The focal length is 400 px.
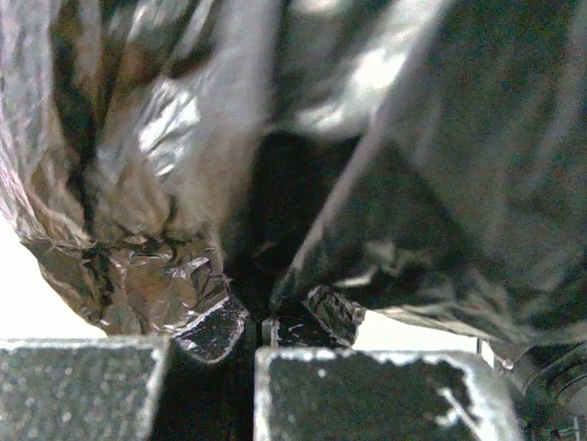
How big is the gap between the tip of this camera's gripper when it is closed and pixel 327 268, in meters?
0.059

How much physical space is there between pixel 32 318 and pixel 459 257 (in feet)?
2.229

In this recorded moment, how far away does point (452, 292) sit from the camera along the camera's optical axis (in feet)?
0.293

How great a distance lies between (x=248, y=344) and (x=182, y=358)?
4.1 cm

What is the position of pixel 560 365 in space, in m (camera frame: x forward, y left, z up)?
(0.246, -0.166, -0.090)

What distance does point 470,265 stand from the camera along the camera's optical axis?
84 millimetres

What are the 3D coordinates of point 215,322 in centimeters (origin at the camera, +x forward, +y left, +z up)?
(8.8, 1.7, -2.3)

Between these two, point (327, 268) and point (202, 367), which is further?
point (327, 268)

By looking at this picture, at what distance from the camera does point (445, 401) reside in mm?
31

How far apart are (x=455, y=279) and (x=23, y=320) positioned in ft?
2.259

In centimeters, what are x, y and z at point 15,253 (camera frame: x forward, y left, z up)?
(65.9, 47.5, -5.6)

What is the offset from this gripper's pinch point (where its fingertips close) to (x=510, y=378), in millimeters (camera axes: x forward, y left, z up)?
(121, -157, -89)

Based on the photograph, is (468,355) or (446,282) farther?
(446,282)

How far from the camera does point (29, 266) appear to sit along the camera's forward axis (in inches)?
26.82

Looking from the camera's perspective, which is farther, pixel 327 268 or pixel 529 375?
pixel 529 375

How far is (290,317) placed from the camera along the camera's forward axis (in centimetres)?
9.2

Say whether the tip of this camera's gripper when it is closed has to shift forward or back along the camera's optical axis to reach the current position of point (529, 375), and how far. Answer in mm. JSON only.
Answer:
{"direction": "forward", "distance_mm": 106}

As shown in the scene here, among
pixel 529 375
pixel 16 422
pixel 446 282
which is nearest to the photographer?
pixel 16 422

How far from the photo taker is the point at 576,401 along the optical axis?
24.8 centimetres

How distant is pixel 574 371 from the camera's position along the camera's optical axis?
246 mm

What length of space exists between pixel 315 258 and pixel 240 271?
2.1 cm

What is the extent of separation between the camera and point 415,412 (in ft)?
0.100

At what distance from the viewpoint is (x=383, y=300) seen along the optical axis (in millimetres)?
98

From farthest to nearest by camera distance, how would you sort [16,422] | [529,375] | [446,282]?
[529,375] → [446,282] → [16,422]

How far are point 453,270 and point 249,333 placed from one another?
0.150 feet

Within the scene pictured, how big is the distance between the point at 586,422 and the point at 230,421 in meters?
0.371
